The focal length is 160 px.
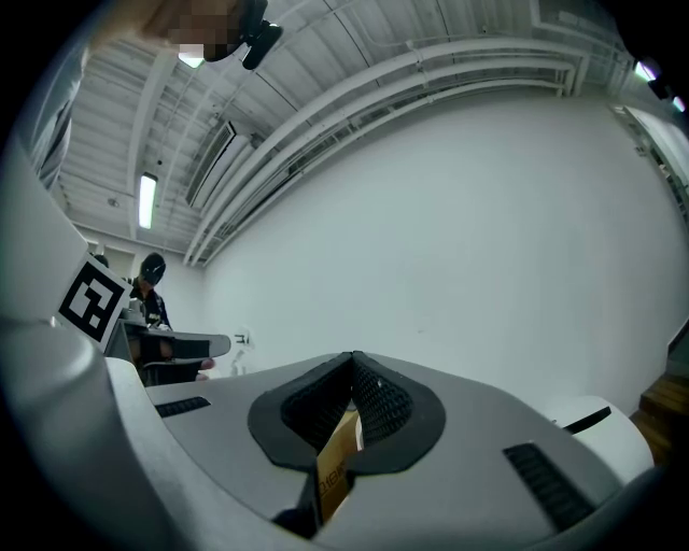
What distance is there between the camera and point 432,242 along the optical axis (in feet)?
2.529

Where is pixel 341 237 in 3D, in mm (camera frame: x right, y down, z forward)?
(-46, -249, 1079)

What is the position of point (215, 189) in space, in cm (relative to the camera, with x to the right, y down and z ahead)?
(-148.8, -94.5, 140.5)

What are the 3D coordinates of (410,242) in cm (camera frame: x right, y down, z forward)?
(33.1, -16.8, 83.0)

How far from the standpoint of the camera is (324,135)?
1121 millimetres

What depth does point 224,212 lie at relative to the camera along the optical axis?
1.638 metres

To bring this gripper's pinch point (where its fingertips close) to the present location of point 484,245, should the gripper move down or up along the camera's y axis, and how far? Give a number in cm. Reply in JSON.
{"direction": "up", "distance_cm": 18.6}

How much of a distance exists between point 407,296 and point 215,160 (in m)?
2.002

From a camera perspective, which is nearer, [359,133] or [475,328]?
[475,328]

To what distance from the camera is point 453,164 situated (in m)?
0.767

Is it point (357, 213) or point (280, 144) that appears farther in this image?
point (280, 144)

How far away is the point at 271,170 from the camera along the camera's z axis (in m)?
1.275

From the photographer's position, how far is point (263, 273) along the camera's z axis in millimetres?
1504

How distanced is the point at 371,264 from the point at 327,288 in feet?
1.103

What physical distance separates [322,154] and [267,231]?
37.76 inches

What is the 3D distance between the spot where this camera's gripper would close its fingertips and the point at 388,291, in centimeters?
77.1

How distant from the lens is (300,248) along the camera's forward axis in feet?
4.189

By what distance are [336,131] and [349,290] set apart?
129.7cm

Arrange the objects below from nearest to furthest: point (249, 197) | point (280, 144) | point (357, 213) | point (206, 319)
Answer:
1. point (357, 213)
2. point (280, 144)
3. point (249, 197)
4. point (206, 319)

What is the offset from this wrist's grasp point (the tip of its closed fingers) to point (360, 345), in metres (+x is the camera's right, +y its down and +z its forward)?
(0.070, 0.348, 0.756)

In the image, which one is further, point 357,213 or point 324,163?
point 324,163

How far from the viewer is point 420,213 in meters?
0.829

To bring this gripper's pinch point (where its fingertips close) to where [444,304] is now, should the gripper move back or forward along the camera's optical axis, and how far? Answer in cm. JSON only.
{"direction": "forward", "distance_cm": 58.3}

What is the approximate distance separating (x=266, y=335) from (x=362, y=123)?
1.985 m

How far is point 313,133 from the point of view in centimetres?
100.4

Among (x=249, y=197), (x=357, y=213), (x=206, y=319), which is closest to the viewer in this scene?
(x=357, y=213)

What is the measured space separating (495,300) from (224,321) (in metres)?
2.695
